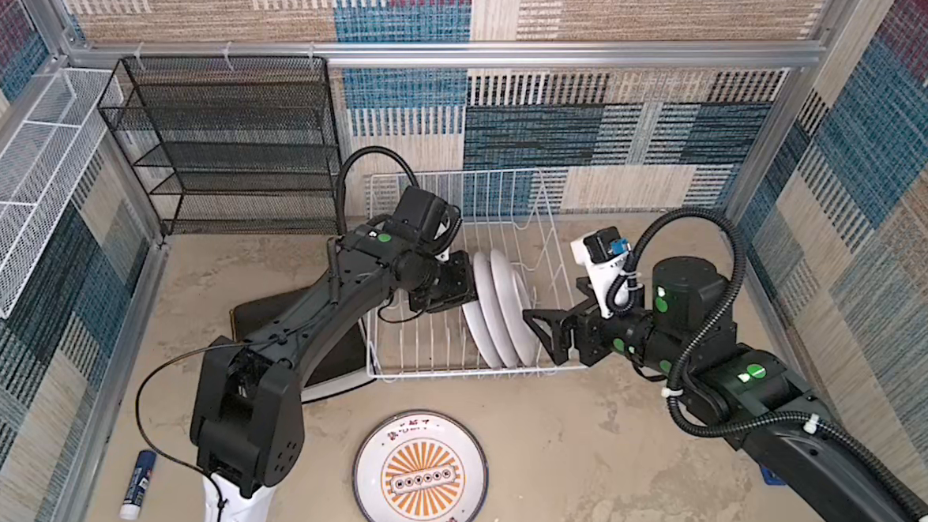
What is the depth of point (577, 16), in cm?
94.0
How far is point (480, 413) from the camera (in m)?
0.954
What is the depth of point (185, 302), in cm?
111.2
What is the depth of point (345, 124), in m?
1.090
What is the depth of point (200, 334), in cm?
105.9
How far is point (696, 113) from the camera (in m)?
1.089
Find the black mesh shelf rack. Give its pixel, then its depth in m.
(199, 133), 1.097 m
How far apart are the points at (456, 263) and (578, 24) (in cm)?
45.0
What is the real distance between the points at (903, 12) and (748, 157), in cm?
36.2
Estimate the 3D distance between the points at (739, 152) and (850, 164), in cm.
25.5
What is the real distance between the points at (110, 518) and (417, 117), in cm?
80.7
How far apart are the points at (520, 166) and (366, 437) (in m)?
0.603
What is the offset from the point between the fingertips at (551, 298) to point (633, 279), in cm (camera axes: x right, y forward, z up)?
6.0, -12.1, 2.4
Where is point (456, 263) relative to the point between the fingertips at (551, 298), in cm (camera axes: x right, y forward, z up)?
-11.6, 7.5, 4.6
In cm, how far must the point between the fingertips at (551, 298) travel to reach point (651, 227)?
17.9
